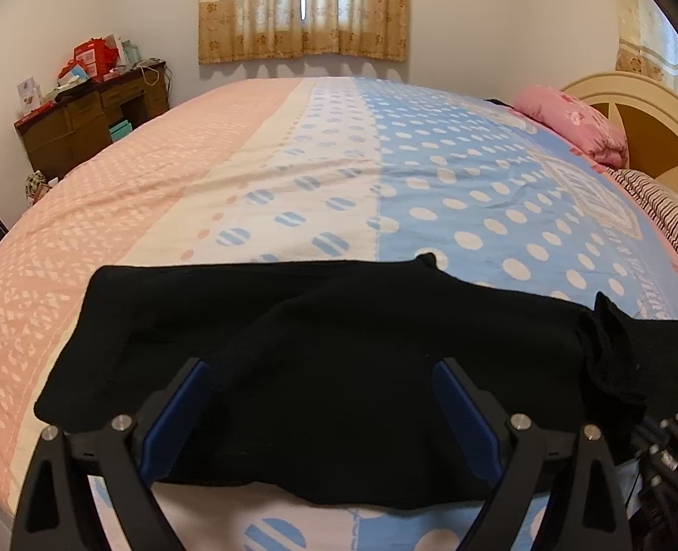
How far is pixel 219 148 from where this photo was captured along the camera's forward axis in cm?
40.8

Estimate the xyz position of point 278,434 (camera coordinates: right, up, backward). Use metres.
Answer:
(-0.028, -0.077, -0.123)

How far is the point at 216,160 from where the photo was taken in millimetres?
369

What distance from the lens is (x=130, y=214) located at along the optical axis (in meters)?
0.26

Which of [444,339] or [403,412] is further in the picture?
[444,339]

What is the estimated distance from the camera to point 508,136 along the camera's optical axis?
637mm

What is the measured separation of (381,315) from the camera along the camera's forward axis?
0.18 m

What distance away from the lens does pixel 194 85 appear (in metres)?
1.77

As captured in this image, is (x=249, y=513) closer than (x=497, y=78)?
Yes

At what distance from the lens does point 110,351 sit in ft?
0.43

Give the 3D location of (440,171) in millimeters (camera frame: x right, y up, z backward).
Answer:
(148, 150, -384)

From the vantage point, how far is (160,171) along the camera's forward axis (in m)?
0.34

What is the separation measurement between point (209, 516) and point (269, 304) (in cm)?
13.2

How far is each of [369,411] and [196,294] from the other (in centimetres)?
12.7

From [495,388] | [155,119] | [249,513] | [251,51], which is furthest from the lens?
[251,51]

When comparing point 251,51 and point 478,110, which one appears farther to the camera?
point 251,51

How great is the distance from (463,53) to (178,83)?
7.379 ft

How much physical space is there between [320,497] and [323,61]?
7.709ft

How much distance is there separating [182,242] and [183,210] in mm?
59

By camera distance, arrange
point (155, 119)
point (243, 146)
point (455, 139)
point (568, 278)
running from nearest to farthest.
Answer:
point (568, 278) → point (243, 146) → point (455, 139) → point (155, 119)

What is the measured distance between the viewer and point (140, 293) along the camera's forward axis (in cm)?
15.8

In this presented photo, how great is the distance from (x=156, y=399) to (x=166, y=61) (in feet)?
8.77

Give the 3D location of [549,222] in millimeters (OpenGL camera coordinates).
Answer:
(290, 73, -319)
